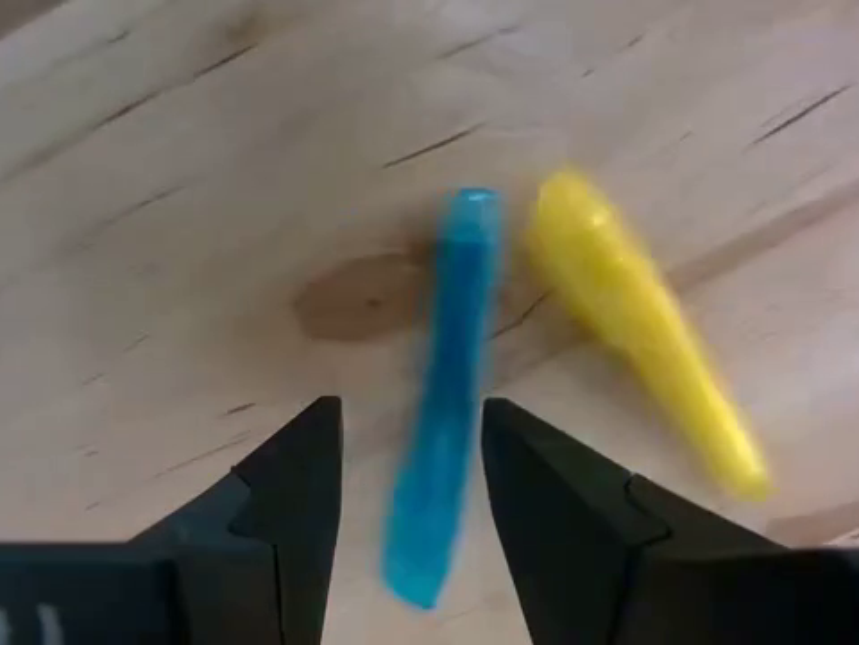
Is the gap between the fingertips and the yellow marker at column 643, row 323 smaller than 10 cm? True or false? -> true
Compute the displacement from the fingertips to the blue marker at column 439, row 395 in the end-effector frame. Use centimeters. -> right: 0 cm, up: 0 cm, forward: 1 cm
